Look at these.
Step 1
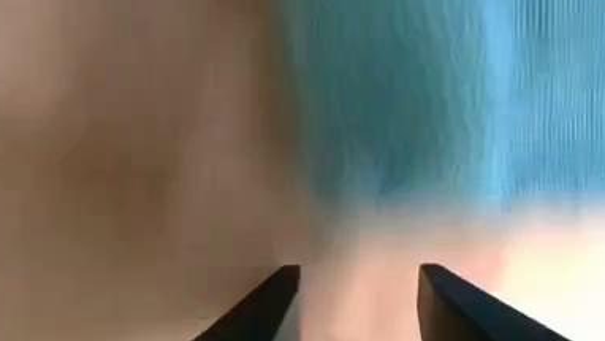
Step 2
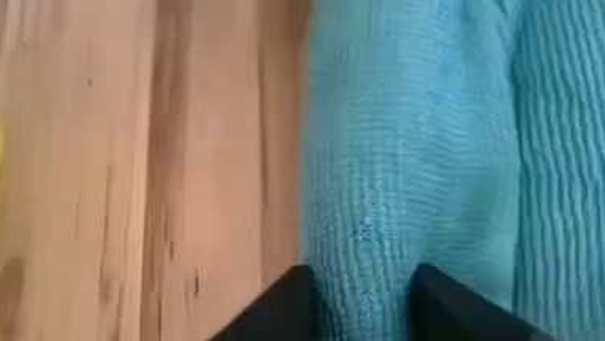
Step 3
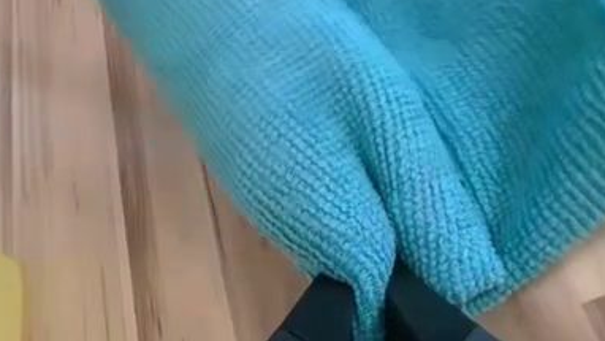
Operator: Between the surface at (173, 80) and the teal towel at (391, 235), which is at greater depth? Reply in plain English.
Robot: Of the surface at (173, 80) and the teal towel at (391, 235), the more distant from the viewpoint is the surface at (173, 80).
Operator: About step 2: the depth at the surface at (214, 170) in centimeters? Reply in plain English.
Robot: From where the picture was taken, the surface at (214, 170) is about 16.3 cm away.
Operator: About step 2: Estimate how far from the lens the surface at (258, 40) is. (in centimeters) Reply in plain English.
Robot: The surface at (258, 40) has a depth from the camera of 16.8 cm.
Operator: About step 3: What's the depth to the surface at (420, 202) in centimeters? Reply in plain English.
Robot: Looking through the camera, the surface at (420, 202) is about 10.3 cm away.
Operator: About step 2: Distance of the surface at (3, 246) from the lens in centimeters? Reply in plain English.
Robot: As far as I can tell, the surface at (3, 246) is 20.4 cm from the camera.
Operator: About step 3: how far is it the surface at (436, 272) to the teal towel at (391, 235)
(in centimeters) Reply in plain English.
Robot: The teal towel at (391, 235) lies at a distance from the surface at (436, 272) of about 1.1 cm.
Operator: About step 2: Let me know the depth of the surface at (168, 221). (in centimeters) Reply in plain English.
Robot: The estimated depth of the surface at (168, 221) from the camera is 16.7 cm.
